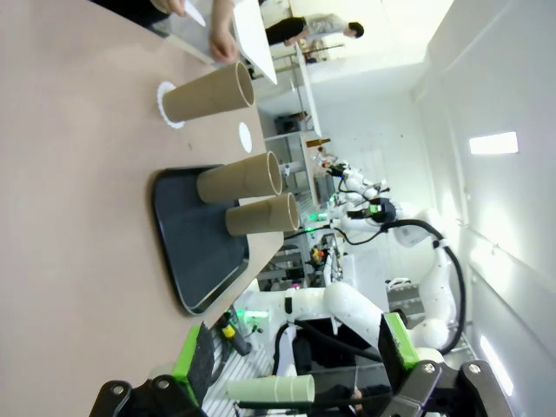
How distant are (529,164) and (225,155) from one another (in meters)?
2.702

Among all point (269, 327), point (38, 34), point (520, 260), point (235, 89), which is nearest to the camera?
point (38, 34)

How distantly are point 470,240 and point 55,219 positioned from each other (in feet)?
14.379

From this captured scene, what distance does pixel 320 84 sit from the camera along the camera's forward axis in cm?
391.0

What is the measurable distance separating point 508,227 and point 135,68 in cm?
341.8

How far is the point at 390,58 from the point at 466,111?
1.195 m

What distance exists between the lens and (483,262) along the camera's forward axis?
3289mm

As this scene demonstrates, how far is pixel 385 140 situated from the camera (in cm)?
510.7

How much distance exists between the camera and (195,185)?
0.622 meters

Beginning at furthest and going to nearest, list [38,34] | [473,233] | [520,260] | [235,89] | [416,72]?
1. [416,72]
2. [473,233]
3. [520,260]
4. [235,89]
5. [38,34]

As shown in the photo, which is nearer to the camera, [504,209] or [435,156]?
[504,209]

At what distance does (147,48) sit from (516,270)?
3453mm

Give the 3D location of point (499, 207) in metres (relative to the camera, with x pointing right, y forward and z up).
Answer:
(2.363, 2.808, 0.069)

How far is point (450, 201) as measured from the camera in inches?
168.42

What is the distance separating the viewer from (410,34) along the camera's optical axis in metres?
4.109

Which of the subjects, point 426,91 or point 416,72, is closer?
point 416,72

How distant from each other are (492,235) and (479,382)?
379.5 cm

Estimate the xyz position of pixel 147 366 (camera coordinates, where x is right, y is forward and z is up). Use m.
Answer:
(-0.185, 0.388, -0.217)

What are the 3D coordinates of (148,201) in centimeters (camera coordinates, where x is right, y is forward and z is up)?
(-20.5, 47.3, 2.0)

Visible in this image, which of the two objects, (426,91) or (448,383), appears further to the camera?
(426,91)

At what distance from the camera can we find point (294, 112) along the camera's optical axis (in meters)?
4.344

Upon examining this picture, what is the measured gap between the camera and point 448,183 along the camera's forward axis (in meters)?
4.308

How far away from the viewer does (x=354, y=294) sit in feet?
3.141
